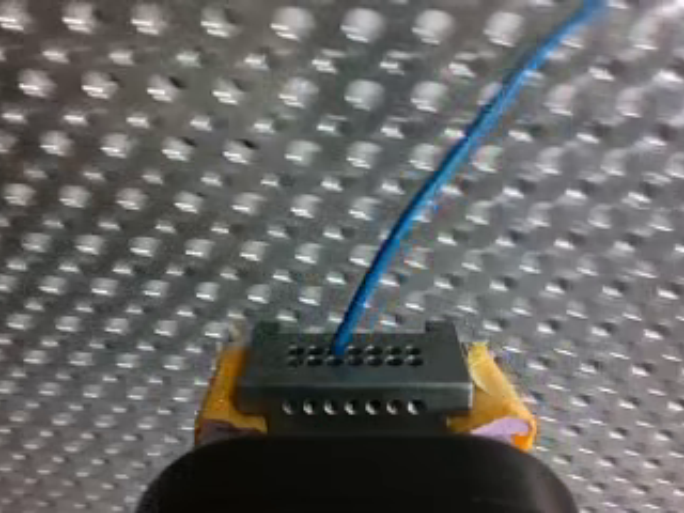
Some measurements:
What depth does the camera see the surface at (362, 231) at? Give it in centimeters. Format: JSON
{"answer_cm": 22.5}

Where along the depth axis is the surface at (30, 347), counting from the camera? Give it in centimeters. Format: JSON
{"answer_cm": 27.0}

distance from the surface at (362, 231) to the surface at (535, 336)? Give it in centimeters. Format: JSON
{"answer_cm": 8.2}

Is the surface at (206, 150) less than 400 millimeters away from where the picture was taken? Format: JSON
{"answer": true}

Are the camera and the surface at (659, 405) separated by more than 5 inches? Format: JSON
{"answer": true}

